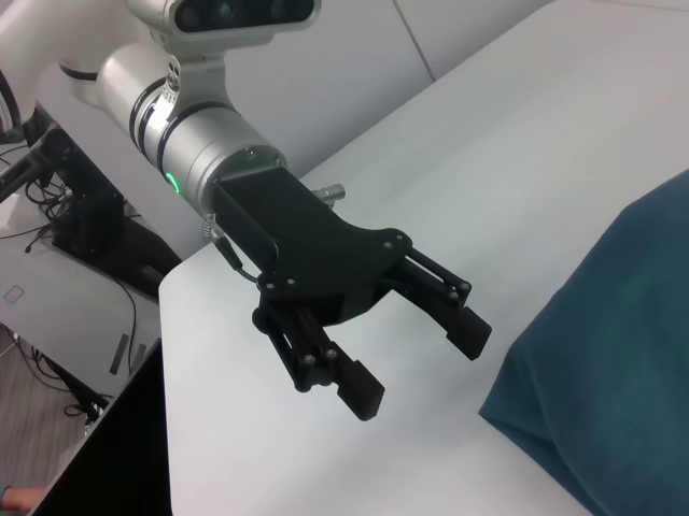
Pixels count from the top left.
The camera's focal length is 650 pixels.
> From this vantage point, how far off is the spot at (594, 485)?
Somewhere near 28.3 centimeters.
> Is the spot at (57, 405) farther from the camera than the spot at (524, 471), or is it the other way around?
The more distant is the spot at (57, 405).
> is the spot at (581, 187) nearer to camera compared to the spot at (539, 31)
Yes.
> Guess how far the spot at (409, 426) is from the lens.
40.7 centimeters.
